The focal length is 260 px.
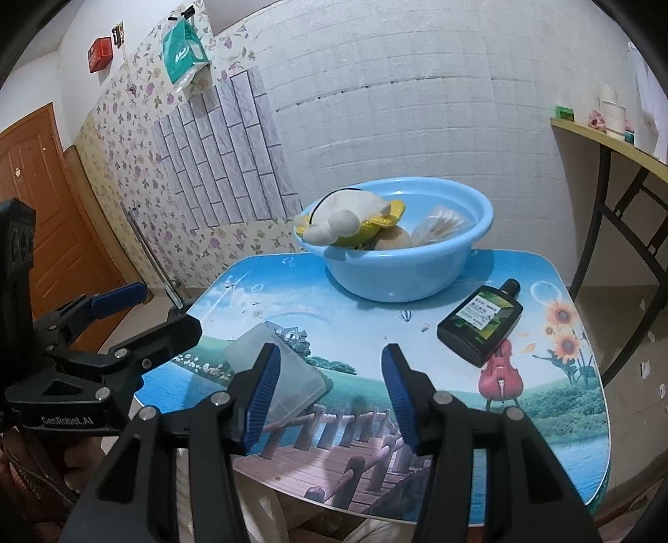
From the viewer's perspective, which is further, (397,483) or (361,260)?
(361,260)

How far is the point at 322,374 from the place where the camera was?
241 millimetres

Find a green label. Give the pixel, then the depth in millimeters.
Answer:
[482,324], 210 millimeters

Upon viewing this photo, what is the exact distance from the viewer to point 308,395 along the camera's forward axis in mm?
205

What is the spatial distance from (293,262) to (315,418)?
0.955 ft

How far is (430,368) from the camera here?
215 millimetres

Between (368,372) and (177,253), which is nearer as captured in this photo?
(368,372)

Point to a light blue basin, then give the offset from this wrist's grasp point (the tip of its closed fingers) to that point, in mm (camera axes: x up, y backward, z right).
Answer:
(401, 280), offset (37, -123, 70)

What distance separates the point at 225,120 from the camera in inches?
28.84

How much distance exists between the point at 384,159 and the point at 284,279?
0.530 m

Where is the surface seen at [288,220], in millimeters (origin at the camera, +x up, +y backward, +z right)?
(234, -951, -163)

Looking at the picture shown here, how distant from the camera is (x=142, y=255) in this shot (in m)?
1.432

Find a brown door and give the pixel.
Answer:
(41, 217)

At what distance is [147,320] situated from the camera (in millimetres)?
1443

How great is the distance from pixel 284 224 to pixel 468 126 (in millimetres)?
733

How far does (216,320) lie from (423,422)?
1.156 ft

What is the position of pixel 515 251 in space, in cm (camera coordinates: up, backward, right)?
(4.6, -31.5, 28.0)

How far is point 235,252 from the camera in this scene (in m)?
1.144

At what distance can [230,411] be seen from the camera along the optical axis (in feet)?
0.229

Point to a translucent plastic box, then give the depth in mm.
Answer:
[288,375], 212 mm

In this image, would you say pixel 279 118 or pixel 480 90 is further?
pixel 279 118
